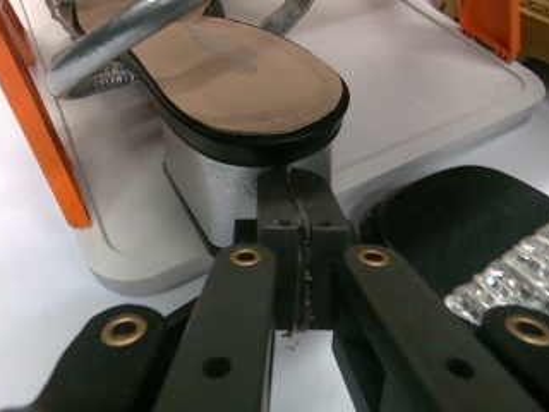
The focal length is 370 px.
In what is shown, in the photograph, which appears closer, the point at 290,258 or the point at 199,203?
the point at 290,258

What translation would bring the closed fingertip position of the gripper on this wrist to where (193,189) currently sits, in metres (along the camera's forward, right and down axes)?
(0.002, -0.032, -0.007)

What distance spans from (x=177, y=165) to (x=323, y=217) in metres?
0.06

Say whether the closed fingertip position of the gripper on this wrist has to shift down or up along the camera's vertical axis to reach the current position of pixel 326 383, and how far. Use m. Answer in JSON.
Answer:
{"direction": "down", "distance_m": 0.054}

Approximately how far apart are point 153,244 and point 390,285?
0.301ft

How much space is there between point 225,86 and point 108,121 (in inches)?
3.82

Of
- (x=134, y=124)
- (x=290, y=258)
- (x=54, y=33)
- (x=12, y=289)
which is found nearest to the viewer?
(x=290, y=258)

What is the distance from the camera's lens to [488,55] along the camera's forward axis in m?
0.21

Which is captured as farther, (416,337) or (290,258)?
(290,258)

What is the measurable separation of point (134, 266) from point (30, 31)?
176 mm

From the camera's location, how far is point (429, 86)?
0.20m

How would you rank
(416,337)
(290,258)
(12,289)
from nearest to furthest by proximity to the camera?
1. (416,337)
2. (290,258)
3. (12,289)

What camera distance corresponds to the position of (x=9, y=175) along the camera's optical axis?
158mm

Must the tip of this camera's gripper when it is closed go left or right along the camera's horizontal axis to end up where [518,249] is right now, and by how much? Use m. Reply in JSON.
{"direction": "right", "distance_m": 0.063}

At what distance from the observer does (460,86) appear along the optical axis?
0.646 feet

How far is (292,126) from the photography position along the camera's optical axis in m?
0.09

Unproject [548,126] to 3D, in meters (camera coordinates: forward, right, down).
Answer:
(0.197, 0.143, -0.042)

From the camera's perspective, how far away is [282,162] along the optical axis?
91 millimetres

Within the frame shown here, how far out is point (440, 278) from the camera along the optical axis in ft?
0.40

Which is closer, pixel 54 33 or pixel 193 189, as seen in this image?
pixel 193 189

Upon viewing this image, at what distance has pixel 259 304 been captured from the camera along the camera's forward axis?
0.198 feet

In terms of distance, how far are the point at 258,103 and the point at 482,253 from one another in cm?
9.2

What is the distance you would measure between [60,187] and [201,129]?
6.9 centimetres

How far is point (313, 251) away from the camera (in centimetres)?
8.0

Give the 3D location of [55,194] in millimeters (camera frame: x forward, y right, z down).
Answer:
(126, -75, -4)

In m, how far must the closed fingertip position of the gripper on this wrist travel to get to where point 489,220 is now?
0.07

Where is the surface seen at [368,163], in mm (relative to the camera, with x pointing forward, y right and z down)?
(162, 40, -18)
